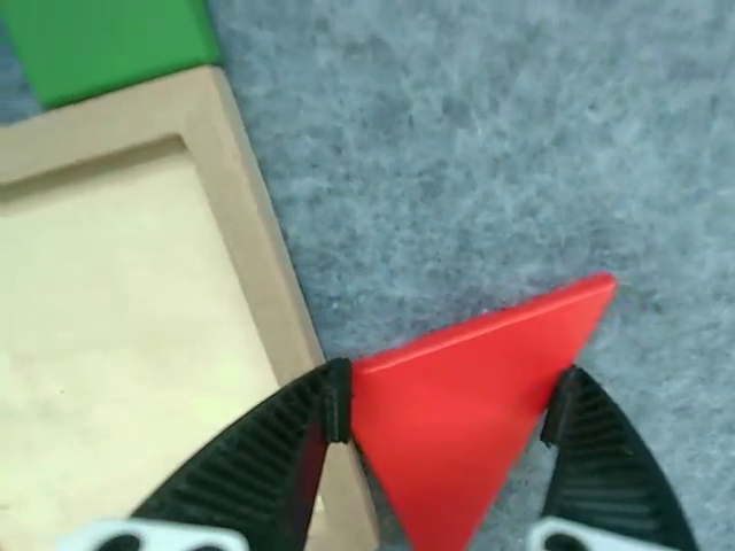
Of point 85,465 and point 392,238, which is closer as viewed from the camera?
point 392,238

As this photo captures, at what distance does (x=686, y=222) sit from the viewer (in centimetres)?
11.0

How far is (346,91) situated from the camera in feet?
0.339

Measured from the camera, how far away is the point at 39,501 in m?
0.143

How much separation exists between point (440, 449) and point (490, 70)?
8.7 cm

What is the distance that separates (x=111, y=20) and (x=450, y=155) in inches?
2.63

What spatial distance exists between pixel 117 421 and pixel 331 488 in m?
0.057

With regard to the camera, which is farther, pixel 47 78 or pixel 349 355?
pixel 349 355

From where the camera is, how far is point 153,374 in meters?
0.127

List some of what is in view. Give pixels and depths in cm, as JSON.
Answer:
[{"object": "red triangle", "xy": [471, 379], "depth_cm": 11.7}]

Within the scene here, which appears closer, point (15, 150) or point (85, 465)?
point (15, 150)

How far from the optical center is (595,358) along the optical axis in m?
0.123

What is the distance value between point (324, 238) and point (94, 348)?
0.063 m

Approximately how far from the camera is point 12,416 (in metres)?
0.133

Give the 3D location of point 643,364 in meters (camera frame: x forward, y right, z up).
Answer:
(0.123, 0.062, -0.021)

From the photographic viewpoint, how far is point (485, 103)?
0.103 meters

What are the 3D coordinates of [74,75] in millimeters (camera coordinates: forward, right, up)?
(95, -57, 37)

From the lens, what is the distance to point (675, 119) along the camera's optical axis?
4.05 inches
